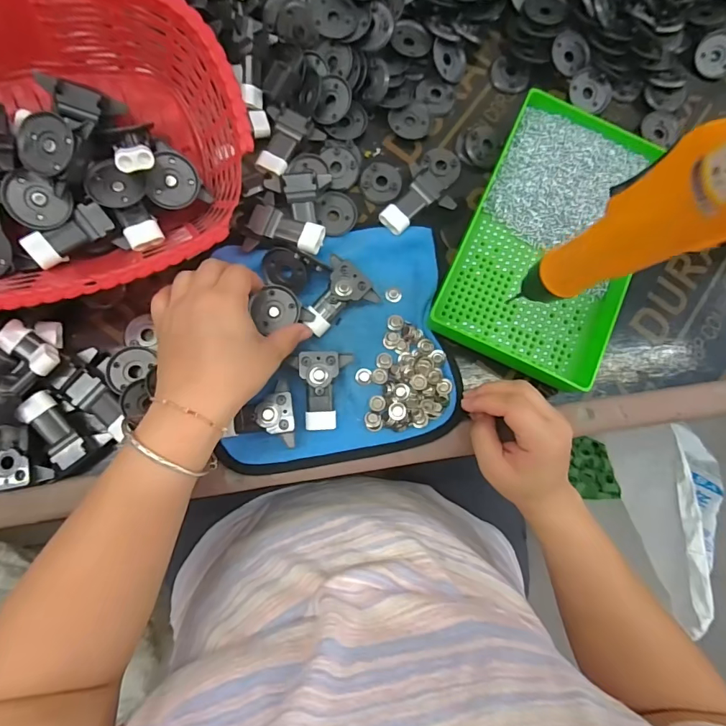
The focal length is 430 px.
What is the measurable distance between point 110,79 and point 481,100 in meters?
0.34

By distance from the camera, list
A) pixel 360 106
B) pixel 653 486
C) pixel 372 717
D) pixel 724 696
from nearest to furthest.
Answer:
pixel 372 717 < pixel 724 696 < pixel 360 106 < pixel 653 486

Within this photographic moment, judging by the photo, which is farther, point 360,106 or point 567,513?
point 360,106

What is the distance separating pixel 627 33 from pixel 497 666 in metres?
0.56

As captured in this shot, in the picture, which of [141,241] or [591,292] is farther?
[591,292]

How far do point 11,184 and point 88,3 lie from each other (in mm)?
135

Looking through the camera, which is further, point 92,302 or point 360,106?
point 360,106

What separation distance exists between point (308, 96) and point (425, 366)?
277 mm

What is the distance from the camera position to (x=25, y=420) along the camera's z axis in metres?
0.34

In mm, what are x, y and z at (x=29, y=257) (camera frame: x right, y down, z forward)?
(-249, -79, 323)

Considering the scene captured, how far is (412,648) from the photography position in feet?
0.81

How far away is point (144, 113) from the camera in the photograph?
13.87 inches

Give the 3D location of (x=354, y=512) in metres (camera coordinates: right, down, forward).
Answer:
(-0.007, 0.129, 0.372)

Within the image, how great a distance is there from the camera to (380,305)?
389mm

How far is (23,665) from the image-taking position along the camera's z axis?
9.27 inches

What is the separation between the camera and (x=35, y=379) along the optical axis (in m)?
0.33

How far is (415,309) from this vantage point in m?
0.39

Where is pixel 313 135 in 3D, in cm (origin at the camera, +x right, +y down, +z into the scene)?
(-4.6, -21.3, 40.5)

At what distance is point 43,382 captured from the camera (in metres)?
0.34

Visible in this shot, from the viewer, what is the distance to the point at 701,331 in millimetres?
416

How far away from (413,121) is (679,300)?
1.023ft

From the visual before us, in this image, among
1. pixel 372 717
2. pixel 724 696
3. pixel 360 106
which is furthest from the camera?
pixel 360 106

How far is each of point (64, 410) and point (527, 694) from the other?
1.232 ft
